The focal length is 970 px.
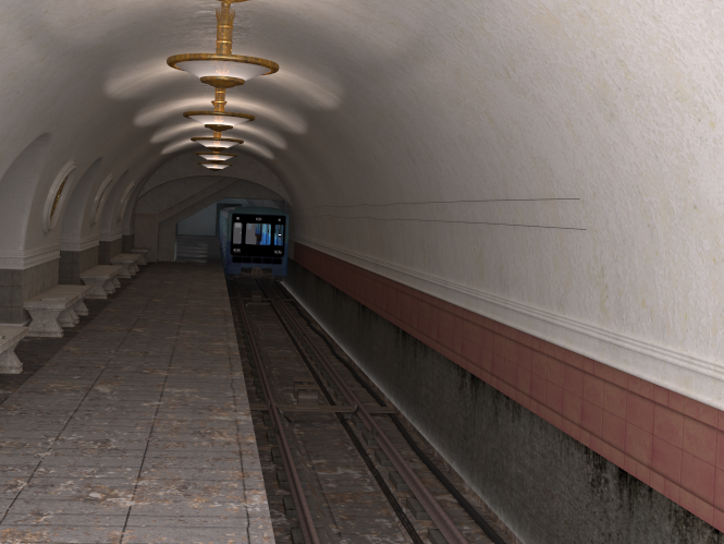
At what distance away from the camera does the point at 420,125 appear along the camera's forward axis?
10717 mm

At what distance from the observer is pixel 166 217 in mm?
33713

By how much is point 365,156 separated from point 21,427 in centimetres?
801

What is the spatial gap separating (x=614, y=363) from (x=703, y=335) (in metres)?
1.25

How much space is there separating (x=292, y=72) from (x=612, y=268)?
23.2 ft

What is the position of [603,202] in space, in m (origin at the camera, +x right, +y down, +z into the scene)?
(1.70, -0.49, 6.90)

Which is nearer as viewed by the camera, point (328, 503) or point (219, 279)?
point (328, 503)

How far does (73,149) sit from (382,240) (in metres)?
5.25

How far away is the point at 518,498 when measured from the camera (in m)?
9.39

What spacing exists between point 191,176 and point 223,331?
17.5 metres

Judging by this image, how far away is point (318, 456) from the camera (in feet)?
41.1

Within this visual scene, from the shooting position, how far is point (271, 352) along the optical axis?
70.1 feet

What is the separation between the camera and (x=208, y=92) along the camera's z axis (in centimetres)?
1659

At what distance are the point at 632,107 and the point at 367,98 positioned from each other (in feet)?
20.6

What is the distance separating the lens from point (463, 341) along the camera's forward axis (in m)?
11.2

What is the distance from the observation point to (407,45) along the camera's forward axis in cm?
864

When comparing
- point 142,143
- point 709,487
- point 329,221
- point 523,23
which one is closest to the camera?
point 709,487

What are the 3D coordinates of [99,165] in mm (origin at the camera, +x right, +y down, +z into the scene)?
(-5190, -2106, 18776)

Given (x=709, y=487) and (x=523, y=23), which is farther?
(x=523, y=23)

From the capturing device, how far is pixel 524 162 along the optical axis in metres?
8.20

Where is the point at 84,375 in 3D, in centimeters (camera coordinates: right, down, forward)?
(-318, 118, 1097)

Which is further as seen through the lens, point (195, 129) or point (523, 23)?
point (195, 129)

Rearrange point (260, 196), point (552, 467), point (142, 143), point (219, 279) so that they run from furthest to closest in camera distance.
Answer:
1. point (260, 196)
2. point (219, 279)
3. point (142, 143)
4. point (552, 467)
